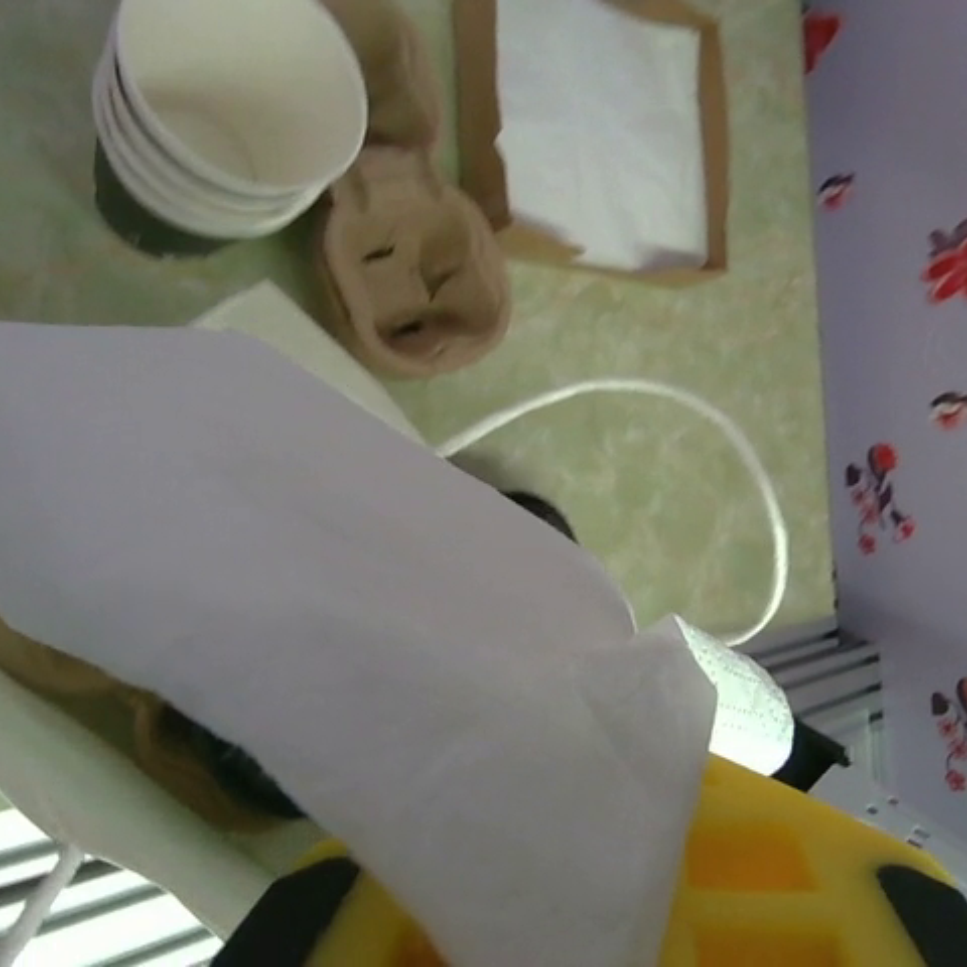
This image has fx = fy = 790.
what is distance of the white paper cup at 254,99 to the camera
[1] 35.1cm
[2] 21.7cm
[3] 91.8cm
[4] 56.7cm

1

